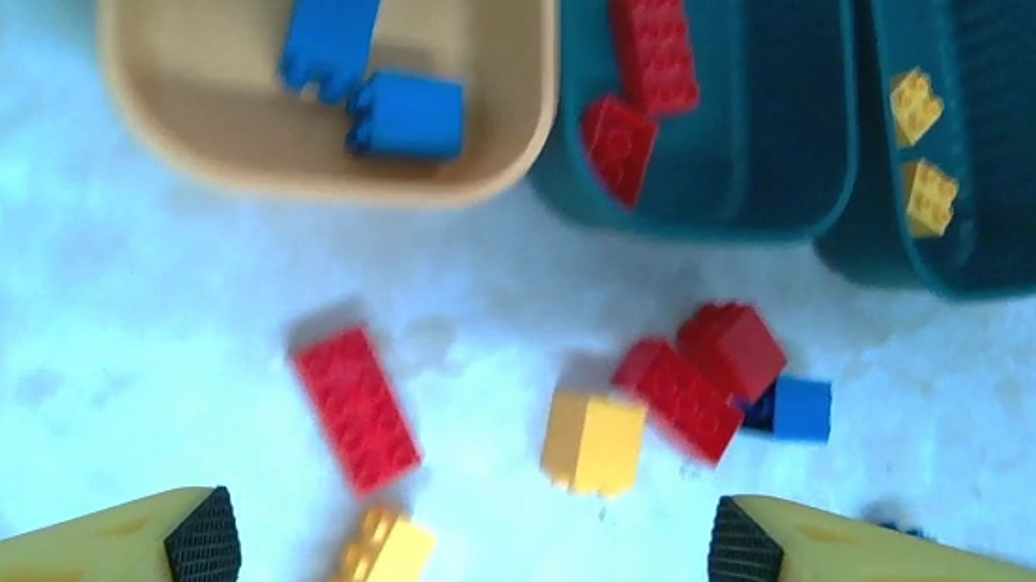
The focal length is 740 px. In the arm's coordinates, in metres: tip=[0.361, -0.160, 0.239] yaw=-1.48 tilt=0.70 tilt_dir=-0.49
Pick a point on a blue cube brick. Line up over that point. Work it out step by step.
Blue cube brick: at (333, 17)
Spot straight below the gripper: (236, 401)
Gap right in the image ≈ 0.026 m
Gap up in the image ≈ 0.151 m
Image right, in the arm's axes = (cos(yaw), sin(yaw)) = (cos(-1.48), sin(-1.48)) = (0.091, -0.996)
Image up, in the arm's axes = (-sin(yaw), cos(yaw)) = (0.996, 0.091)
Move = gap right * image right + gap up * image up = 0.026 * (0.091, -0.996) + 0.151 * (0.996, 0.091) = (0.153, -0.012) m
Target = tip + move = (0.361, -0.160) + (0.153, -0.012) = (0.514, -0.172) m
Distance to move = sqrt(0.153^2 + (-0.012)^2) = 0.153 m
Lined up already (within 0.02 m)? 0.153 >= 0.02, so no
